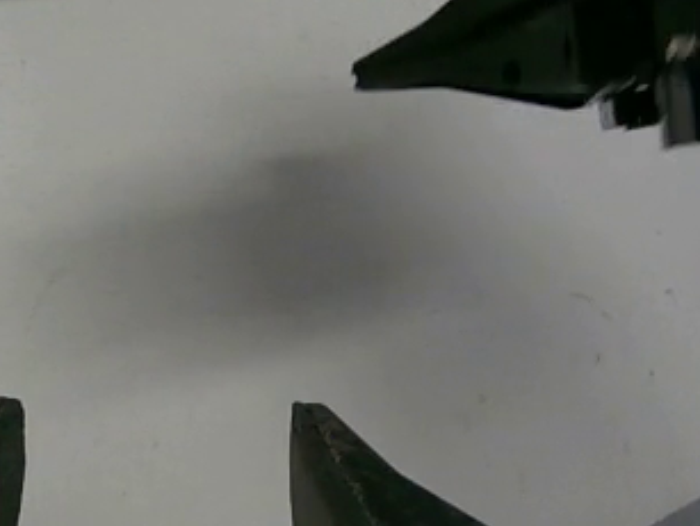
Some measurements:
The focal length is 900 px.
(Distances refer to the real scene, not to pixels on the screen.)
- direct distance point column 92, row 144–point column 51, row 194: 28 mm.
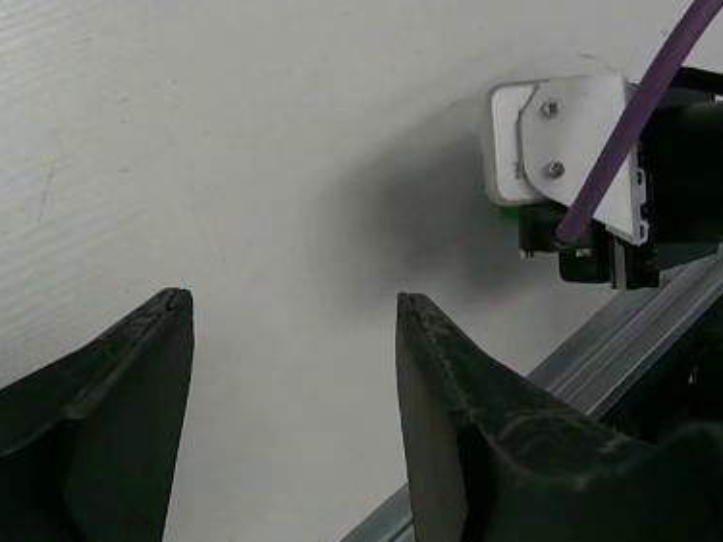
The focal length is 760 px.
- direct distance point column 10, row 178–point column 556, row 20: 313 mm.
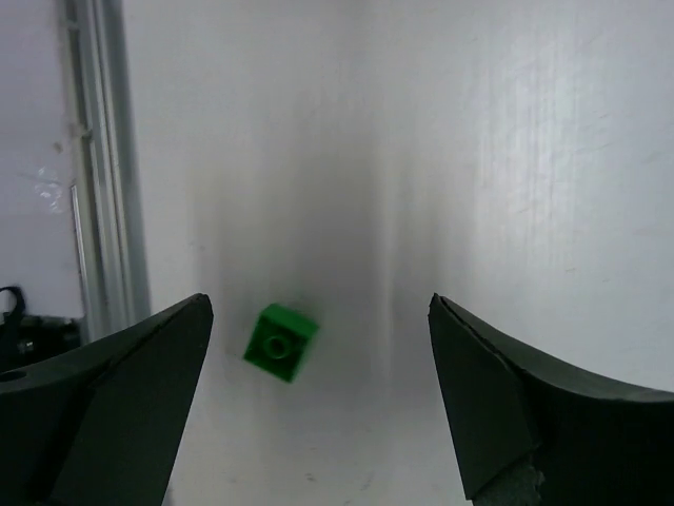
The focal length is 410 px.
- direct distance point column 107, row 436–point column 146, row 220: 199 mm.
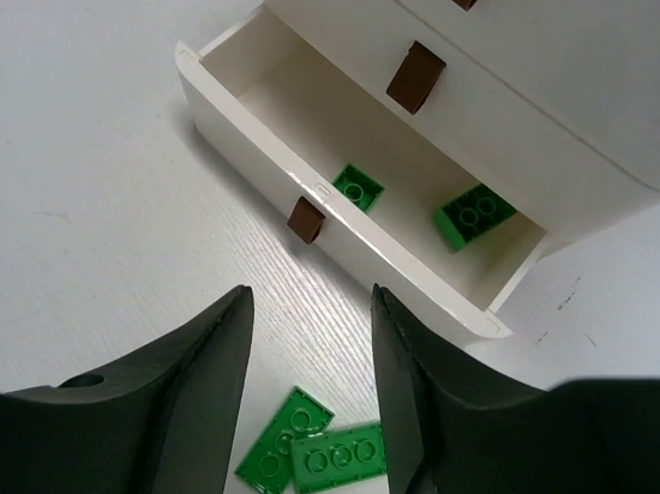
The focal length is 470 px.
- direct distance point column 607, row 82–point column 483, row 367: 154 mm.
